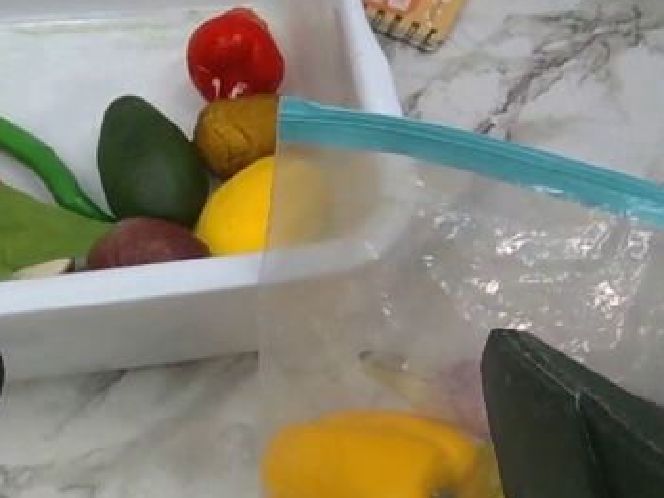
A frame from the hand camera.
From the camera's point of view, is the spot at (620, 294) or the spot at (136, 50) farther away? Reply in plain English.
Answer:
Comparing the spot at (136, 50) with the spot at (620, 294), the object at greater depth is the spot at (136, 50).
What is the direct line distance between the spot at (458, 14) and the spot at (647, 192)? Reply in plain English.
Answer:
Measured in 3D, the distance from the spot at (458, 14) to the spot at (647, 192) is 33.3 cm.
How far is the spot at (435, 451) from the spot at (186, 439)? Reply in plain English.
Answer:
Straight-line distance, the spot at (435, 451) to the spot at (186, 439): 16.2 cm.
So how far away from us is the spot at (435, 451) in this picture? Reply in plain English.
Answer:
In camera coordinates, the spot at (435, 451) has a depth of 31.6 cm.
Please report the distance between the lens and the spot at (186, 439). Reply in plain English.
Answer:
From the lens, the spot at (186, 439) is about 42.9 cm away.
